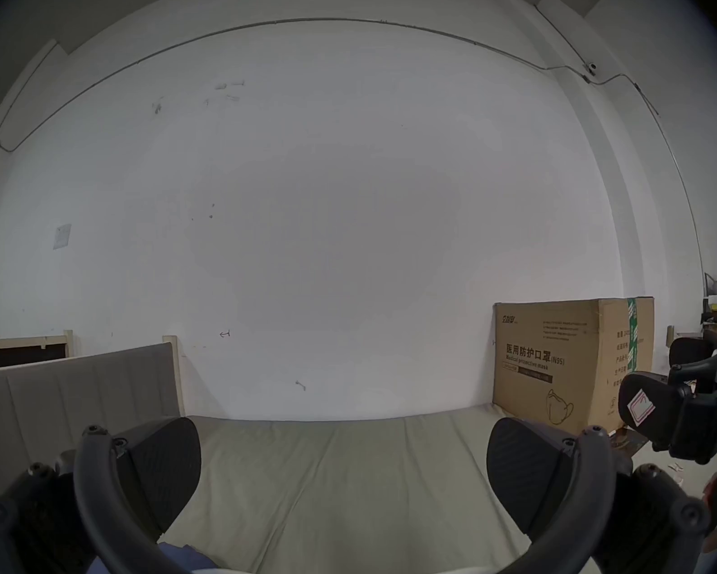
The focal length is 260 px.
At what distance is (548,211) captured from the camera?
4.076 ft

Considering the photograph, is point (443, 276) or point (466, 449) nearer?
point (466, 449)

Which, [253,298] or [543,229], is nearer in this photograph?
[253,298]

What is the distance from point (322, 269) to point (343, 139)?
672 millimetres

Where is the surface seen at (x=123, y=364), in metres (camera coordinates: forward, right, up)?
(0.589, -0.783, -0.249)

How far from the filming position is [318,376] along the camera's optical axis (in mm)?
1038

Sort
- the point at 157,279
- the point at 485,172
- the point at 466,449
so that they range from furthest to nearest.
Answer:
the point at 485,172
the point at 157,279
the point at 466,449

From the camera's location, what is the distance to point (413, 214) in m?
1.147

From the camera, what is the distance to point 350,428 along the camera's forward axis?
935mm

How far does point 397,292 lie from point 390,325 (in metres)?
0.144

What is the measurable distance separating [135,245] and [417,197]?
1.454 m

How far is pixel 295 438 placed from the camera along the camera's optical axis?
0.828 meters

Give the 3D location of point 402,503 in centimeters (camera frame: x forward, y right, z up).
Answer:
(47.0, 11.7, -52.0)

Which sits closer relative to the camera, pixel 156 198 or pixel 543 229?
pixel 156 198

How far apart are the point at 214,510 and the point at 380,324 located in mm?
900

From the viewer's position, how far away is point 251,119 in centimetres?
111.6

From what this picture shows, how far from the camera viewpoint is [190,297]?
1.007 meters

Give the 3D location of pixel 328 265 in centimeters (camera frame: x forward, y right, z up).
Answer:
(108.6, -12.8, 9.2)

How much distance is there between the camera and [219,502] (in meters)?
0.415

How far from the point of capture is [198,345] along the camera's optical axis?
991mm

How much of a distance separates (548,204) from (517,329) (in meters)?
0.871

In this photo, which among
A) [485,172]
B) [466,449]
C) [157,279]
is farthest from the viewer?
[485,172]

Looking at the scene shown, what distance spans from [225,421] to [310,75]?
1898 mm
